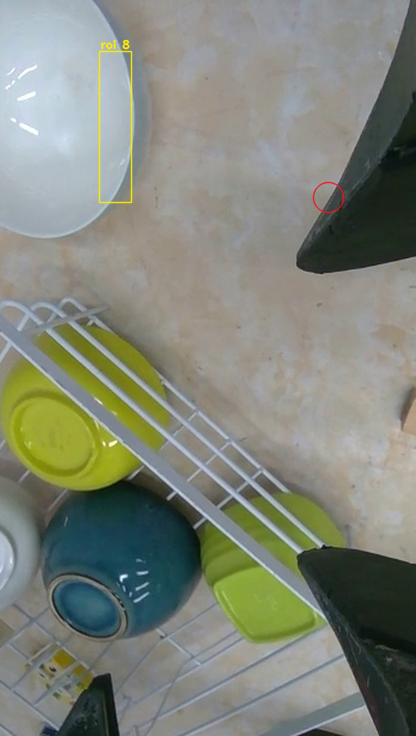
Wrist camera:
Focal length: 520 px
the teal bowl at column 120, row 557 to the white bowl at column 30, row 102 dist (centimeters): 27.7
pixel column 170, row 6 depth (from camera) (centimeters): 28.3
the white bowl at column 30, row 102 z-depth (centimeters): 29.9
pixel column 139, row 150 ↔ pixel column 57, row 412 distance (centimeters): 15.4
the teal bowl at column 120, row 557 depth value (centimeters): 33.7
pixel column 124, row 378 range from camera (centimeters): 31.5
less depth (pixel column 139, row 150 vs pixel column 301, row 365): pixel column 139, row 150
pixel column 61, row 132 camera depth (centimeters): 31.7
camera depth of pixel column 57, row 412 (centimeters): 31.4
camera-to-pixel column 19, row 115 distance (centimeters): 29.8
